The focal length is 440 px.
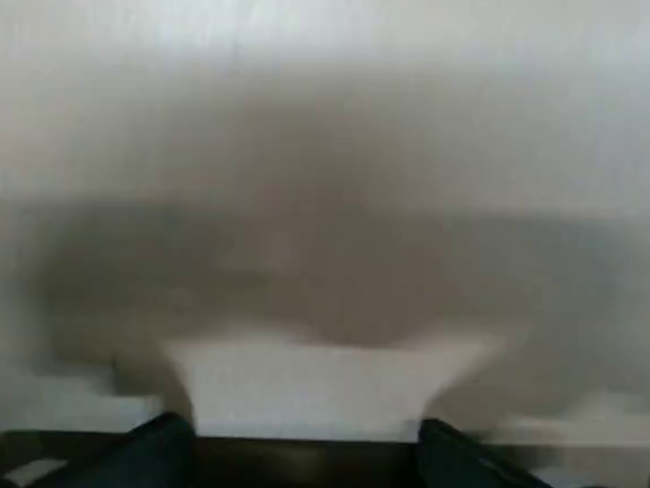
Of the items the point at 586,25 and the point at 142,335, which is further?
the point at 142,335

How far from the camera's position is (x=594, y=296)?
10.6 centimetres

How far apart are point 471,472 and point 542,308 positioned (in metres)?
0.04

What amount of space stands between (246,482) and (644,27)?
12.4 cm

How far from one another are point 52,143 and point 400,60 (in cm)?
8.4

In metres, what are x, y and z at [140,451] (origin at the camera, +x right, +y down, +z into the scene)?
(-0.040, 0.045, 0.094)

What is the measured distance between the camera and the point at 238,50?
0.10 meters

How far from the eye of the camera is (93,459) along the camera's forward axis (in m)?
0.08

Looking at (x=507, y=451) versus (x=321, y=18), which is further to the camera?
(x=507, y=451)

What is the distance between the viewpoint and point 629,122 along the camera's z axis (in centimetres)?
9.7

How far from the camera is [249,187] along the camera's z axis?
0.345 ft

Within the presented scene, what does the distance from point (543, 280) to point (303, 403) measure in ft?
0.23

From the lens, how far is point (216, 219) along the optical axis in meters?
0.11

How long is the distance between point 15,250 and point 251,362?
66mm

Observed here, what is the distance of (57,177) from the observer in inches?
4.22

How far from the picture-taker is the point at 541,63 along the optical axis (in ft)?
0.31

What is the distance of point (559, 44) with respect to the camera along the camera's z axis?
0.09m

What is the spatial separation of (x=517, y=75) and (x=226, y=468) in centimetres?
10.3

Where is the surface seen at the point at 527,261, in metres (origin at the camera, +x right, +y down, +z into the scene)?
(0.050, 0.004, 0.105)

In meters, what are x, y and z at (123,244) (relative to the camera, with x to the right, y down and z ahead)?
(-0.050, 0.000, 0.110)
